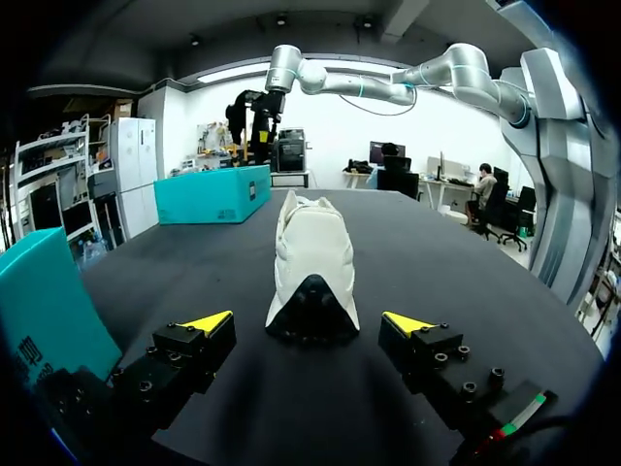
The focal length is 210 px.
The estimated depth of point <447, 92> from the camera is 91.6 inches.
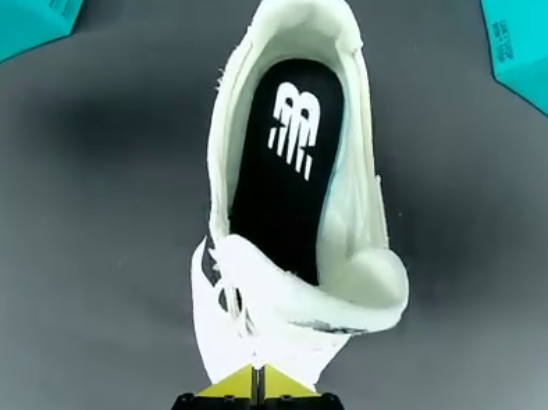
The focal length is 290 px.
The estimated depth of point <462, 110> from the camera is 8.8 inches.
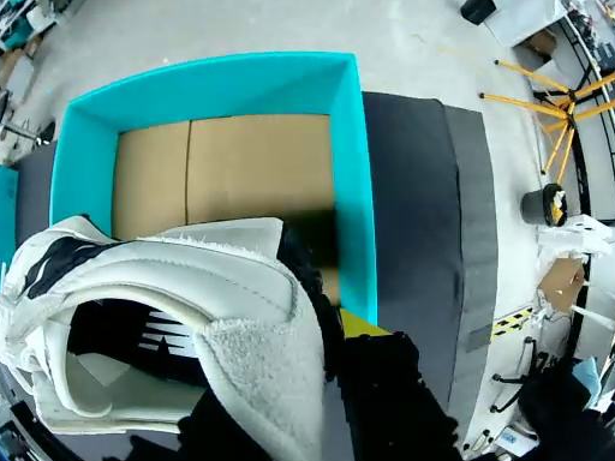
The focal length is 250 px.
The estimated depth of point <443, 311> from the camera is 14.2 inches.
